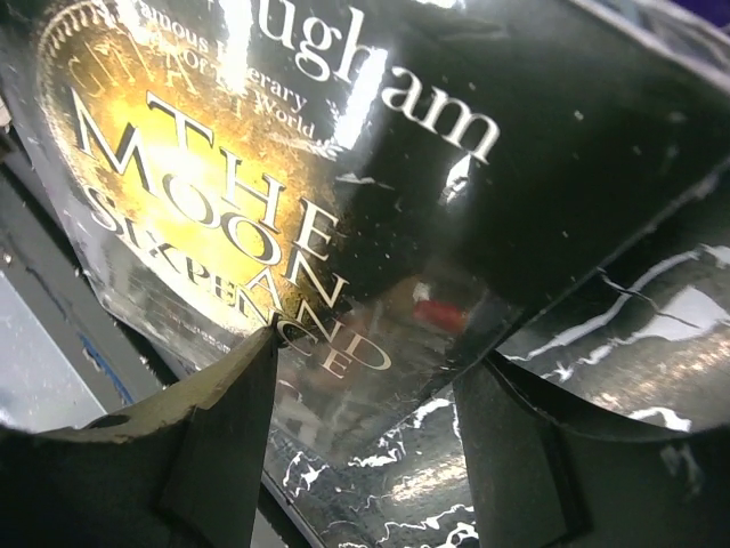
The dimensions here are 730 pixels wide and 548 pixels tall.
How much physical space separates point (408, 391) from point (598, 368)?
0.066 meters

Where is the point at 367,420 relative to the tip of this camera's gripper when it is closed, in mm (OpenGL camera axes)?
(1, -28, -2)

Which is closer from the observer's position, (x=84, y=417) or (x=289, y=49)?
(x=289, y=49)

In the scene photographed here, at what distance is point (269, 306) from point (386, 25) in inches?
3.51

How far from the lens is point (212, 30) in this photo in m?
0.078

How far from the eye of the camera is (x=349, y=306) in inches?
4.55

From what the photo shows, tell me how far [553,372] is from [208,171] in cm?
12.8

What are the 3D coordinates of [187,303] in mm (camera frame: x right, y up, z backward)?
(-65, -9, -159)

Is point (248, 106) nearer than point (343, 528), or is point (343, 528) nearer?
point (248, 106)

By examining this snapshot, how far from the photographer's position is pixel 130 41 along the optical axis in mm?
89

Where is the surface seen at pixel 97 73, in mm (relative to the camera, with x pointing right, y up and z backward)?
(-62, 47, -100)

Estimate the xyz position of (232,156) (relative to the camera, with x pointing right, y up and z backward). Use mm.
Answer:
(-30, 27, -99)

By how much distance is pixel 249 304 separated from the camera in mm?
139

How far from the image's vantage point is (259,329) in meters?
0.144

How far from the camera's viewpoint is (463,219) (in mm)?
82

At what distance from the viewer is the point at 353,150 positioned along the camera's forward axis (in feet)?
0.271

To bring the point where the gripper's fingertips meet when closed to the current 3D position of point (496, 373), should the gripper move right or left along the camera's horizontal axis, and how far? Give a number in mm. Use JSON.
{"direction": "right", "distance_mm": 30}

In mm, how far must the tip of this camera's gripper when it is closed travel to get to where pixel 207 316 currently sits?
58

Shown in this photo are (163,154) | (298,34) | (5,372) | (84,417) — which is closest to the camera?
(298,34)

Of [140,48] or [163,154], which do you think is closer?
[140,48]

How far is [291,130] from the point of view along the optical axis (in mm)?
86

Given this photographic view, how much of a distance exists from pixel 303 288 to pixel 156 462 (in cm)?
6.3

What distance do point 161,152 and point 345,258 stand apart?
5.3 cm

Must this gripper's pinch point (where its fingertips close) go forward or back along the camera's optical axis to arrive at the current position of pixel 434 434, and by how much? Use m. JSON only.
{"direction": "forward", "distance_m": 0.048}

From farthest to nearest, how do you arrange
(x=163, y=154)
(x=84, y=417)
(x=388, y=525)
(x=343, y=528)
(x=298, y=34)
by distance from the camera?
(x=84, y=417) > (x=343, y=528) > (x=388, y=525) > (x=163, y=154) > (x=298, y=34)

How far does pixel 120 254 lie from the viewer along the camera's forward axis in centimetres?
15.9

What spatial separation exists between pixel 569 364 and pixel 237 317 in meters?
0.113
